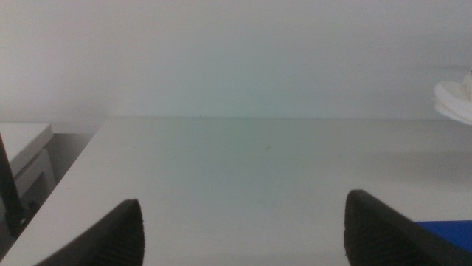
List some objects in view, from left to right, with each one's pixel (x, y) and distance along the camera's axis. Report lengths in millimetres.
- white cabinet: [24, 143], 546 mm
- blue object: [459, 233], 369 mm

